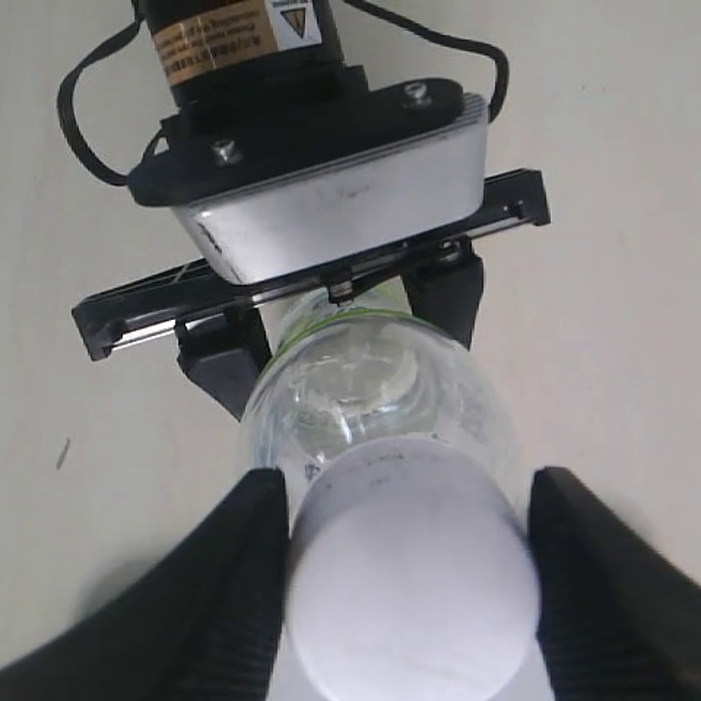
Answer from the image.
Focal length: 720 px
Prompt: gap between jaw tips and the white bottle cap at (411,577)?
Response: 2.2 centimetres.

